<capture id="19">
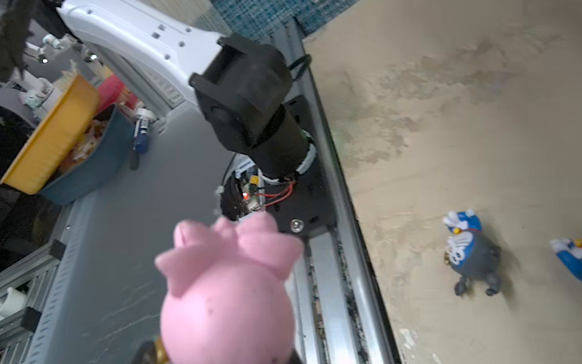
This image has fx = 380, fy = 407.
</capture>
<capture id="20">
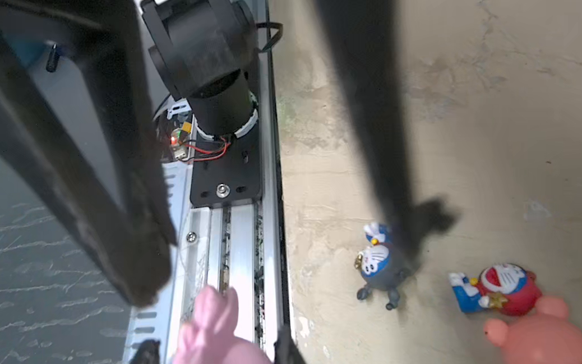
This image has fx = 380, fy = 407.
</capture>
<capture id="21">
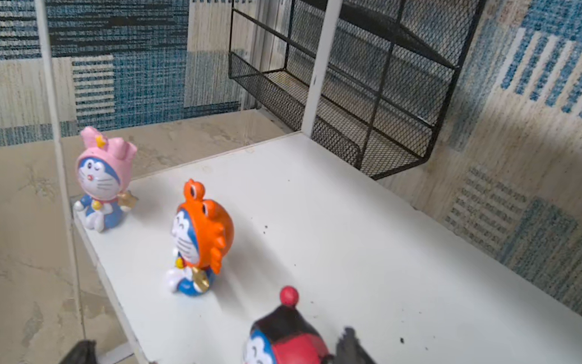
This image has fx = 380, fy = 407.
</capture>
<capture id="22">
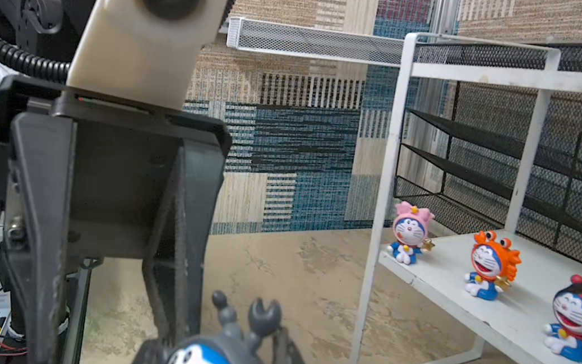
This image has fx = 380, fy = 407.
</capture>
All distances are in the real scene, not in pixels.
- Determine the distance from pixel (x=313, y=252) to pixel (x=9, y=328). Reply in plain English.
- About 0.511 m, straight-line.
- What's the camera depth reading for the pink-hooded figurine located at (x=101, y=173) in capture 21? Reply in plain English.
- Somewhere near 0.178 m.
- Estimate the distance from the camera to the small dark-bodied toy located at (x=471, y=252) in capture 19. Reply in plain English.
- Around 0.271 m.
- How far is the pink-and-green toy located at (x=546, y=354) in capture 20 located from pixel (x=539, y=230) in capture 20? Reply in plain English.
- Somewhere around 0.097 m.
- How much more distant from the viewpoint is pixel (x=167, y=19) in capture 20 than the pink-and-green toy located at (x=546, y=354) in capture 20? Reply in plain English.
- By about 0.049 m.
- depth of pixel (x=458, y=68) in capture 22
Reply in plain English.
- It's about 0.318 m away.
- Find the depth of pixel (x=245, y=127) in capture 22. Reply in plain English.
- Estimated at 0.807 m.
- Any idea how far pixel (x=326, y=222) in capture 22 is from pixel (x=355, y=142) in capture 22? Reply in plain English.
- Roughly 0.192 m in a straight line.
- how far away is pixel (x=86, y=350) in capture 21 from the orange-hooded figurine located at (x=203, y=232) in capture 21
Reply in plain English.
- ~0.076 m
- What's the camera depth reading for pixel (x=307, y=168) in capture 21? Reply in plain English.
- Roughly 0.291 m.
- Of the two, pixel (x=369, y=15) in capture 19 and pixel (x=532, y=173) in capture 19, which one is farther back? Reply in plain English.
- It's pixel (x=369, y=15) in capture 19.
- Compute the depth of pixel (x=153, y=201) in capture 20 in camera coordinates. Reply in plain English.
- 0.089 m or so.
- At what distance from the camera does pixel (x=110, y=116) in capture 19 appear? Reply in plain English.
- 0.738 m.
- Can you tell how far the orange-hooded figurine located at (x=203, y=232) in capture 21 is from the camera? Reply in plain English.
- About 0.157 m from the camera.
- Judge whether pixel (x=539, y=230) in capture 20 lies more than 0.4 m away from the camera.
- No
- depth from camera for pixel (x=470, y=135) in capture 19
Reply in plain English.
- It's 0.351 m away.
